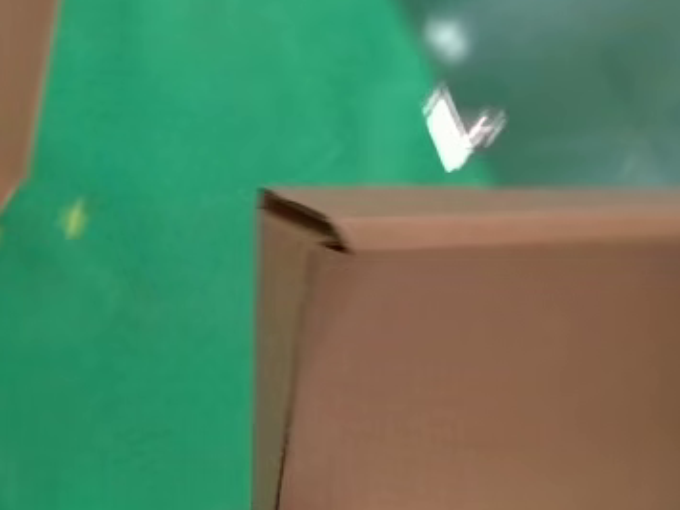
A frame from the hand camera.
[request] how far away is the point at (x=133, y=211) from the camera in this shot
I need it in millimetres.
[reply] 442 millimetres
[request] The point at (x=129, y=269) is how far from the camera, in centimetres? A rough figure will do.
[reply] 42 centimetres
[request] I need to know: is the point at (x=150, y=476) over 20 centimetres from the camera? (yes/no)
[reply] Yes
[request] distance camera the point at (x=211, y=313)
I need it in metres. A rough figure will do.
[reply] 0.44 metres
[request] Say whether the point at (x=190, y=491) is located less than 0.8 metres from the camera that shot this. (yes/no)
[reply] Yes
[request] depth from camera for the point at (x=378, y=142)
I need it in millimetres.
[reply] 568 millimetres
